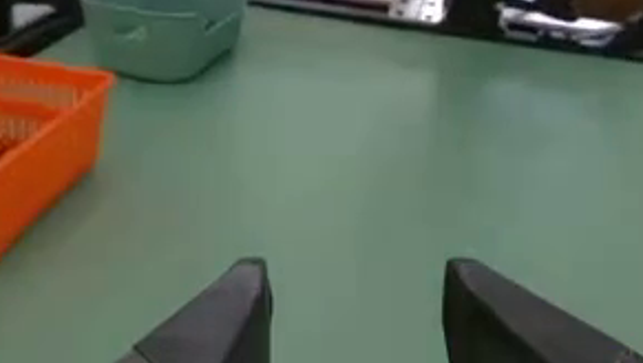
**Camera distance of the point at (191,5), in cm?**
The camera is 67 cm from the point at (191,5).

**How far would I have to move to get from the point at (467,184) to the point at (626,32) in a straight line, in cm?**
34 cm or so.

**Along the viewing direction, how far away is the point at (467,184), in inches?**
20 in.

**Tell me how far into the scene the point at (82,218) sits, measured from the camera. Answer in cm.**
Estimated at 42 cm.

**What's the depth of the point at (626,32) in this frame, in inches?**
It's roughly 29 in from the lens.

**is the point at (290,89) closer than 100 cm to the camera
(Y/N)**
Y

